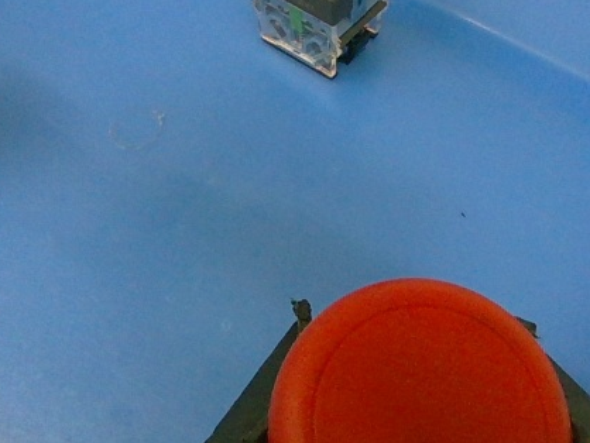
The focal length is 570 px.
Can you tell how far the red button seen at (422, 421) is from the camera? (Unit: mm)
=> 68
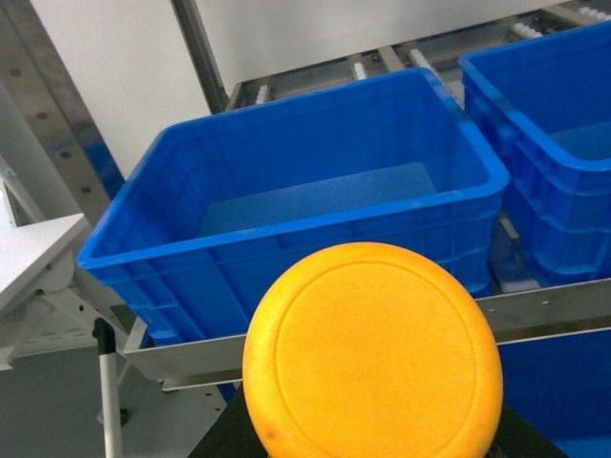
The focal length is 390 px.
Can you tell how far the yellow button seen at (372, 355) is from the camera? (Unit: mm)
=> 67
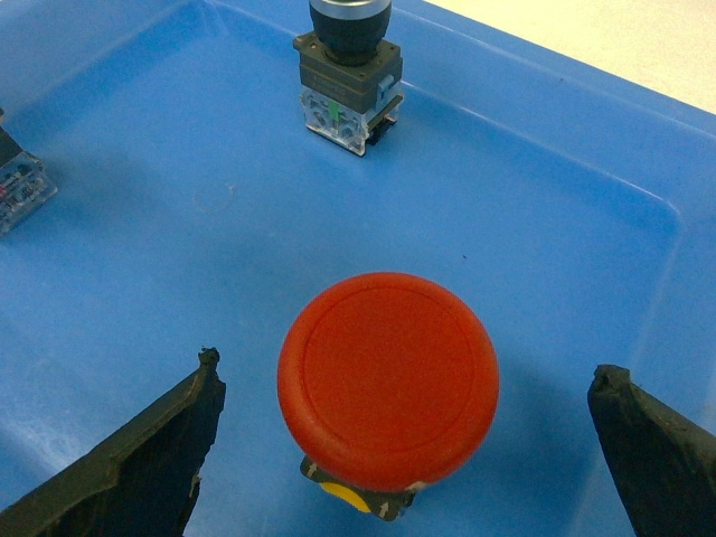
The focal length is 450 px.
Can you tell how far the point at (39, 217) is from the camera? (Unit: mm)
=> 182
